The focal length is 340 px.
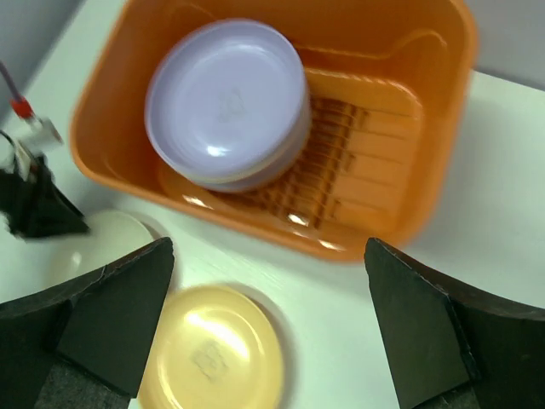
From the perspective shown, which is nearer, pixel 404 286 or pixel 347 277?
pixel 404 286

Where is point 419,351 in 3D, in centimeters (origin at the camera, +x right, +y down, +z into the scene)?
(3.8, 4.1, 9.0)

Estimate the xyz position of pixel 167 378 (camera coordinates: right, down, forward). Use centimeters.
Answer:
(-14.7, 23.0, 43.4)

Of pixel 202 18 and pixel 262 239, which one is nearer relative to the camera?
pixel 262 239

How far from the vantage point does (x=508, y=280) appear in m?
0.37

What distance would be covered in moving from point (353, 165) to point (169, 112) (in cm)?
23.7

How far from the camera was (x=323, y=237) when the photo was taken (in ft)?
1.36

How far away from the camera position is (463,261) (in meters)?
0.39

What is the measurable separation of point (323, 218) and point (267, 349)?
174 millimetres

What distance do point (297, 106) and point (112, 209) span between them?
340mm

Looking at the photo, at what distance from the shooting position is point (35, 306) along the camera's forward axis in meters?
0.07

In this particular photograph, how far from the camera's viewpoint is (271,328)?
40.2 cm

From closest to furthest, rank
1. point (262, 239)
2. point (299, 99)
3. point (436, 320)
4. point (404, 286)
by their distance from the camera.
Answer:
point (436, 320), point (404, 286), point (262, 239), point (299, 99)

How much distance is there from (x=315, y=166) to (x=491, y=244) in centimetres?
22.7

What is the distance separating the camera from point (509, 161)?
39.9 cm

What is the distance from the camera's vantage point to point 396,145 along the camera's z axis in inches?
16.30

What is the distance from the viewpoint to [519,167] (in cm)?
39.5

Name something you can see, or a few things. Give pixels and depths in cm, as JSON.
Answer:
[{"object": "yellow-orange plate", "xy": [212, 348], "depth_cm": 43.0}, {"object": "bin", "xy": [401, 51], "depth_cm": 36.8}]
